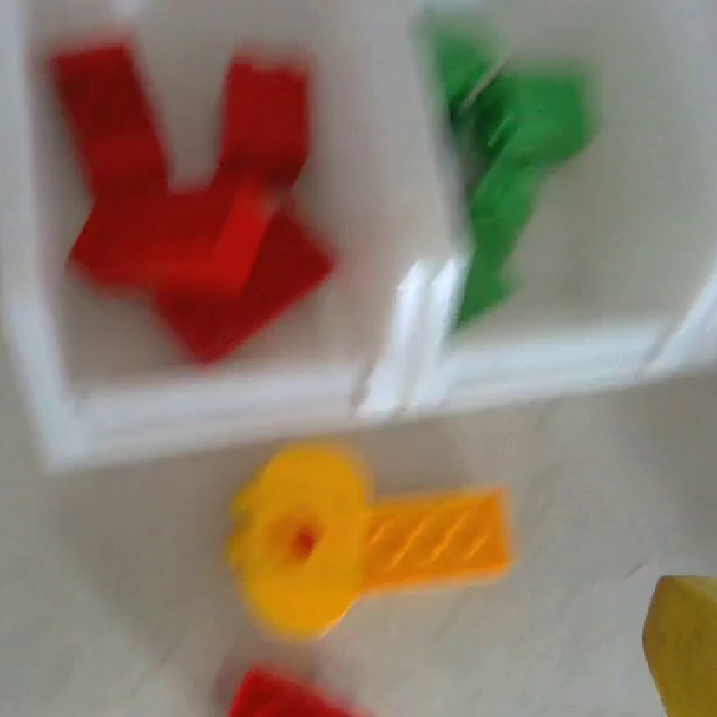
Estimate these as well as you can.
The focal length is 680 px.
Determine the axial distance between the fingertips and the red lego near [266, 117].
That'd be 19.7 cm.

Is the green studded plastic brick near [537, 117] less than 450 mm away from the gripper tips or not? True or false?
True.

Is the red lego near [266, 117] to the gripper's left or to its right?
Going by the photo, left.

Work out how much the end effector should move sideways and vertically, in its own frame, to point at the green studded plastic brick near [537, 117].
You'd move 9.7 cm right and 4.0 cm up.

